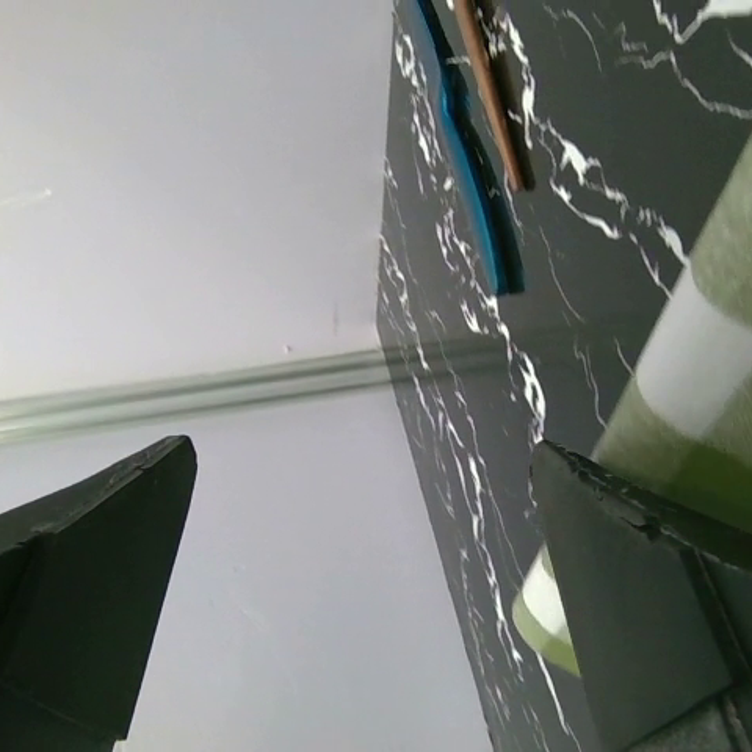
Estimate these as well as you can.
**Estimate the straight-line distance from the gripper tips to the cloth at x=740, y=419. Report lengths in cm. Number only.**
8.1

